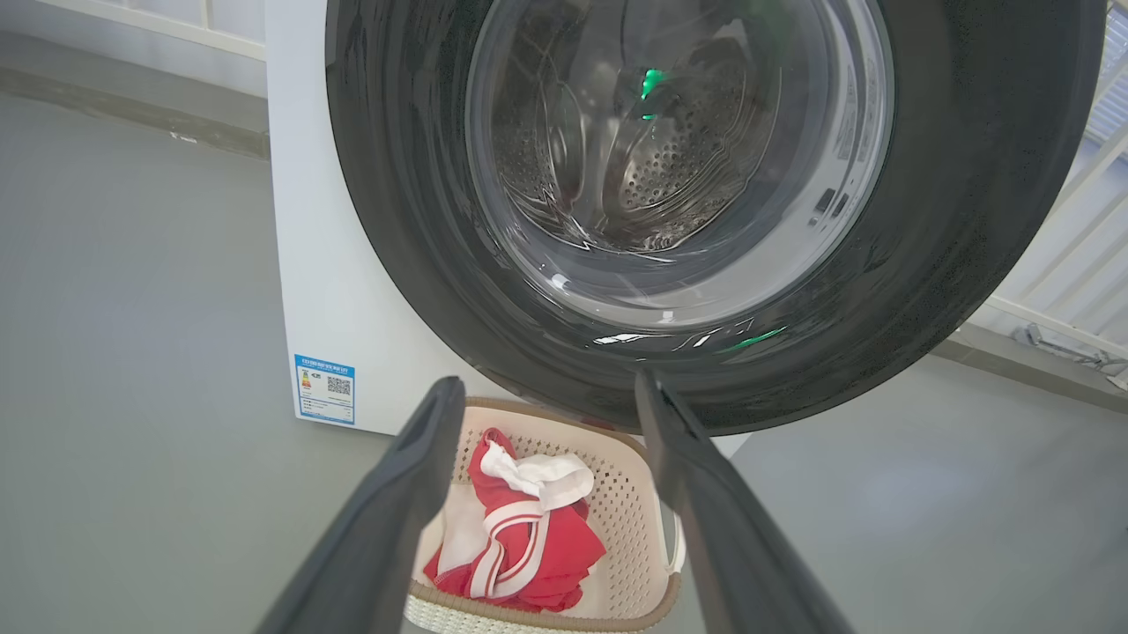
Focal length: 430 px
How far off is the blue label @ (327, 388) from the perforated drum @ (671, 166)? The straight-line distance between the perforated drum @ (671, 166) and the blue label @ (327, 388) is 448 millimeters.
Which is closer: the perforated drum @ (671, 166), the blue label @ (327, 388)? Out of the perforated drum @ (671, 166) and the blue label @ (327, 388), closest to the camera is the perforated drum.
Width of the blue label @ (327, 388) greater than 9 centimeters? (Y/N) N.
